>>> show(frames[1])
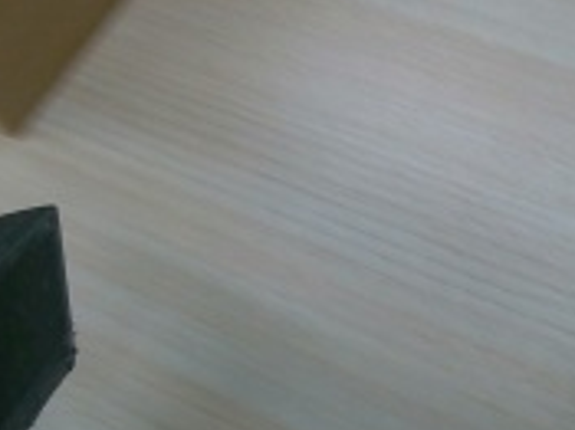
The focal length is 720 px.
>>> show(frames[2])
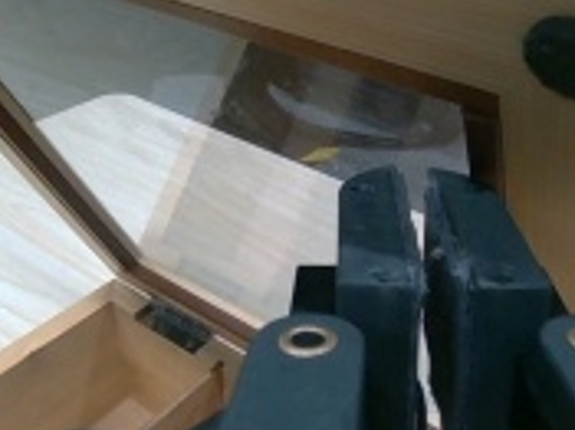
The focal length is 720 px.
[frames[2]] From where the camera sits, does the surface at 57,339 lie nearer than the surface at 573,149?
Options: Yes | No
No
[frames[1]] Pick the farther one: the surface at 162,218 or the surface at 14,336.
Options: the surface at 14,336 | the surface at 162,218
the surface at 162,218
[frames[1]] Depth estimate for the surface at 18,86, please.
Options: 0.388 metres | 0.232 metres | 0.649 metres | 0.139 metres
0.139 metres
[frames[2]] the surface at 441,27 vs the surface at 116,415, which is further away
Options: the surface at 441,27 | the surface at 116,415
the surface at 116,415
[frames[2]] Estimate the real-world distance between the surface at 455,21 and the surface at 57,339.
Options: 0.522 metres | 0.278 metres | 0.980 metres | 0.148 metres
0.278 metres
